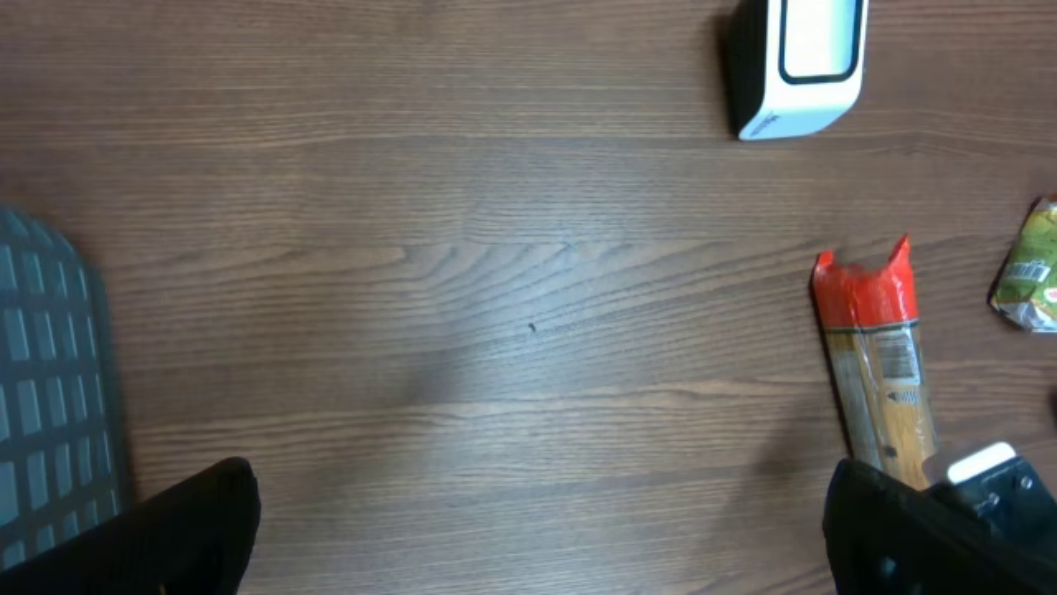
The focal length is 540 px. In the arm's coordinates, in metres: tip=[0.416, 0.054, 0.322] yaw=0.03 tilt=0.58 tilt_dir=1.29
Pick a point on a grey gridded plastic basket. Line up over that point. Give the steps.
Grey gridded plastic basket: at (63, 468)
Going straight down, the gripper lands at: (447, 382)
Gap right in the picture: about -0.206 m
Gap up in the picture: about -0.040 m
Picture right, in the arm's axes = (cos(yaw), sin(yaw)) = (cos(0.03), sin(0.03)) = (1.000, 0.030)
Picture up, in the arm's axes = (-sin(yaw), cos(yaw)) = (-0.030, 1.000)
Move = gap right * picture right + gap up * picture up = -0.206 * (1.000, 0.030) + (-0.040) * (-0.030, 1.000) = (-0.205, -0.046) m
Target = tip + move = (0.416, 0.054) + (-0.205, -0.046) = (0.211, 0.008) m
Distance to move = sqrt((-0.205)^2 + (-0.046)^2) = 0.210 m
Lined up already (within 0.02 m)? 0.210 >= 0.02, so no
